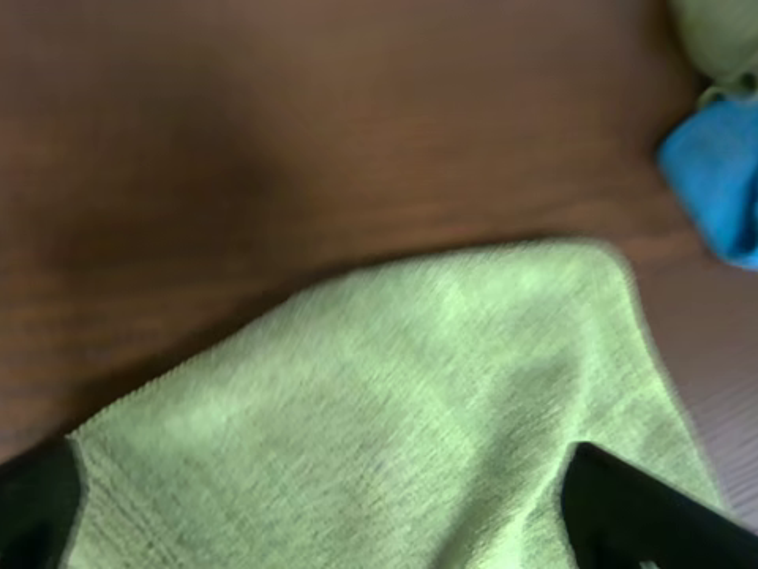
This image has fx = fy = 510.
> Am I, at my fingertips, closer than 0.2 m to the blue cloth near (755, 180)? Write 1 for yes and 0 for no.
0
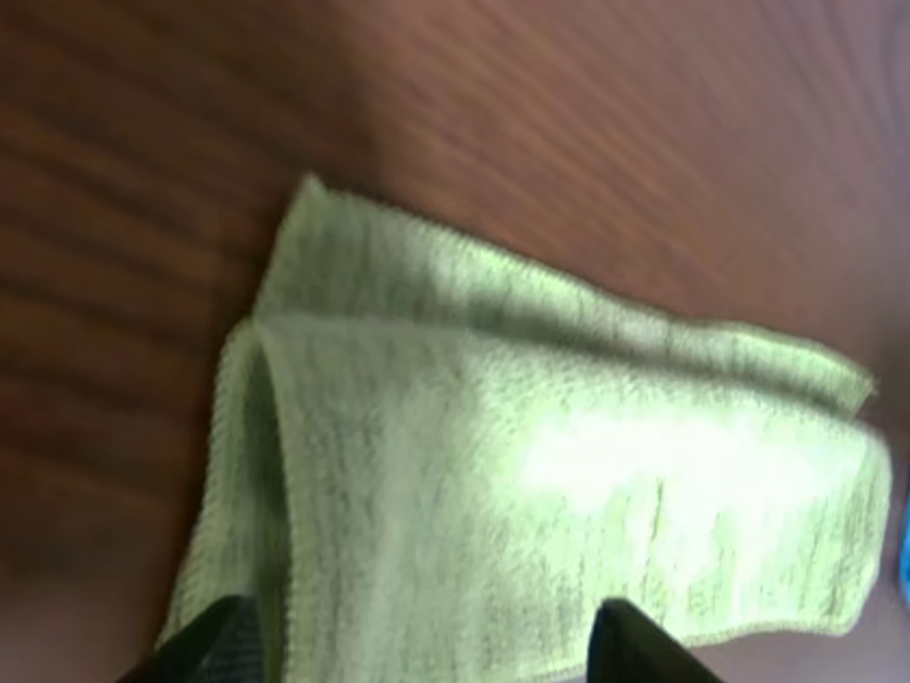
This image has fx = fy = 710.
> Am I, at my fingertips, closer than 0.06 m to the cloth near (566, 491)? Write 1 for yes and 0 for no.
0
